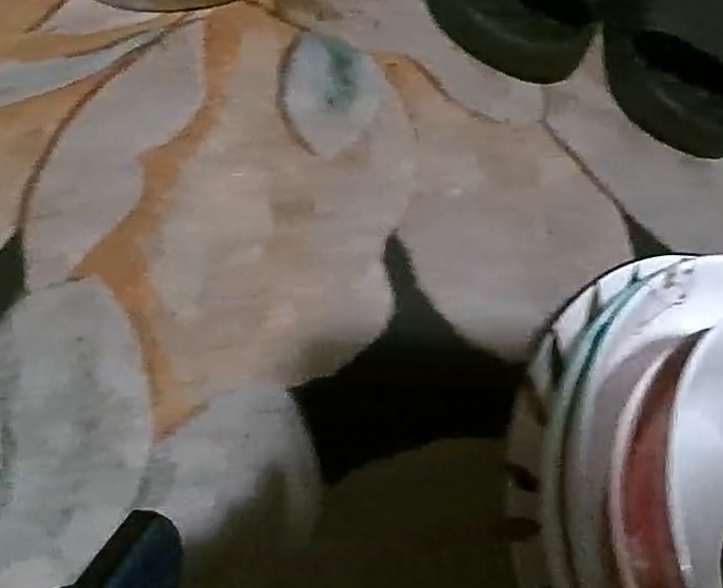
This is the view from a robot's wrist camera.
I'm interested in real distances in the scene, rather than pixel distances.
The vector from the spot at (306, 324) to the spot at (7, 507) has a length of 12.3 cm.
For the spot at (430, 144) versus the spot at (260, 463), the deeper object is the spot at (430, 144).
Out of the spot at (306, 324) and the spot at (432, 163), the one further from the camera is the spot at (432, 163).
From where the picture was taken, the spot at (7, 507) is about 18.3 cm away.
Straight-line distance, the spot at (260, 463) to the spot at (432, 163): 14.2 cm.
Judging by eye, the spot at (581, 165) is 29.0 cm from the camera.
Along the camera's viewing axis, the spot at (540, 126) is 29.5 cm out.
